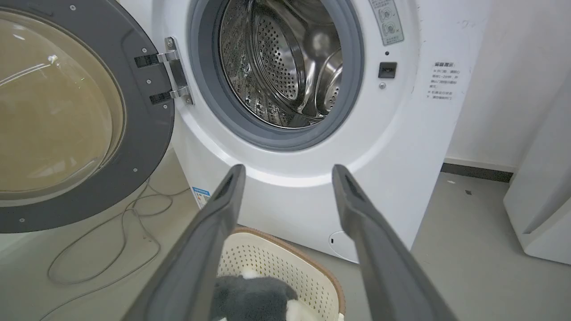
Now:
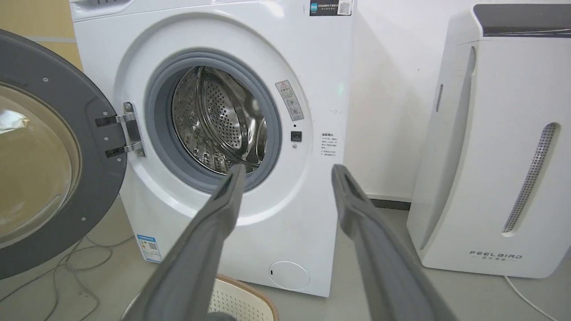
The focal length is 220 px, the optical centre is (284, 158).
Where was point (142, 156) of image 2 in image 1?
[190, 103]
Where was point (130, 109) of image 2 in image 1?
[172, 46]
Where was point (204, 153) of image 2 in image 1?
[256, 104]
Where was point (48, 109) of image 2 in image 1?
[81, 44]
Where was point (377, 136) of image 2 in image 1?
[479, 83]
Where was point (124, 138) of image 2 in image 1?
[169, 82]
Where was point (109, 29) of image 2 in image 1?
out of view
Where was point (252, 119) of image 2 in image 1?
[312, 62]
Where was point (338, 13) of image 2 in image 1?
out of view
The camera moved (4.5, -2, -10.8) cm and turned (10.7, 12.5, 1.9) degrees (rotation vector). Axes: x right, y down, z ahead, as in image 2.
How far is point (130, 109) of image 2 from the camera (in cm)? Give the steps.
In image 1: (172, 46)
Lens distortion: small
Corrected for the turn = (172, 46) rotated by (-10.7, -12.5, -1.9) degrees = (112, 86)
Parallax in y = 86 - 109 = -23 px
Pixels from centre = 86 - 158 = -72 px
Depth = (focal length × move down - pixels from centre × move ahead) / parallax = (220 × (-2) - (-72) × (-10.8)) / (-23) = (-440 - 777.6) / (-23) = -1217.6 / (-23) = 52.9 cm
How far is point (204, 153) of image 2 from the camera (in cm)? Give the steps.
In image 1: (256, 104)
Lens distortion: small
Corrected for the turn = (256, 104) rotated by (-10.7, -12.5, -1.9) degrees = (205, 146)
Parallax in y = 146 - 153 = -7 px, too small to triangulate
Depth ≈ 81.3 cm
